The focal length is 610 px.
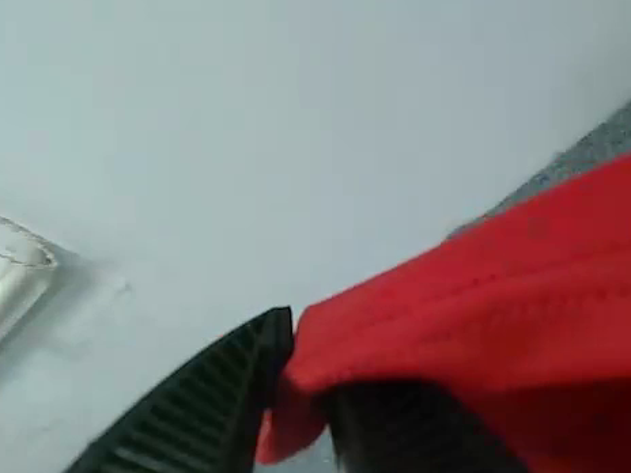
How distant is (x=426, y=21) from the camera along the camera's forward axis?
1.438ft

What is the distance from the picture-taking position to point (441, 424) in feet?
0.32

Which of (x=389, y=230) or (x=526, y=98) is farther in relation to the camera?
(x=389, y=230)

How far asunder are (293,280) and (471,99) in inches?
8.89

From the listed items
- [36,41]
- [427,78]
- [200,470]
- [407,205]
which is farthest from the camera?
[407,205]

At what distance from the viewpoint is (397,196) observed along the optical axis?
52.7 centimetres

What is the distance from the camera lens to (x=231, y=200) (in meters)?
0.51

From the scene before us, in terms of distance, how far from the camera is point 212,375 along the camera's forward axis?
0.11 meters

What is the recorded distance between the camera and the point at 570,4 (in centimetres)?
44.4

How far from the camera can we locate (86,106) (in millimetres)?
440

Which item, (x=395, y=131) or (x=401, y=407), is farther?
(x=395, y=131)

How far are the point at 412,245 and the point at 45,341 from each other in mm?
349

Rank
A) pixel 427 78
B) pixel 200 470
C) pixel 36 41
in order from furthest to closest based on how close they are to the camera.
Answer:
pixel 427 78
pixel 36 41
pixel 200 470

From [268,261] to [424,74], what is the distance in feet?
0.70

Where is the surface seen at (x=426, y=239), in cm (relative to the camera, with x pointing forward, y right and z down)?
(56.0, 10.2, 0.3)

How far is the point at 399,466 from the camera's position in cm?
8.9

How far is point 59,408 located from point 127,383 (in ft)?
0.24

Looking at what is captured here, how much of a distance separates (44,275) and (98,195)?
0.08 meters

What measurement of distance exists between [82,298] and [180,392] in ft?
1.59

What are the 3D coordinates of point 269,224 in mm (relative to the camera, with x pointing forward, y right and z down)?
(529, -39, -10)

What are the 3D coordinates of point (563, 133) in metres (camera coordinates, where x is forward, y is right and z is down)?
(0.509, 0.208, -0.086)

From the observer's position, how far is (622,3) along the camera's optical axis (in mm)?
448

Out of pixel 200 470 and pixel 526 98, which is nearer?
pixel 200 470
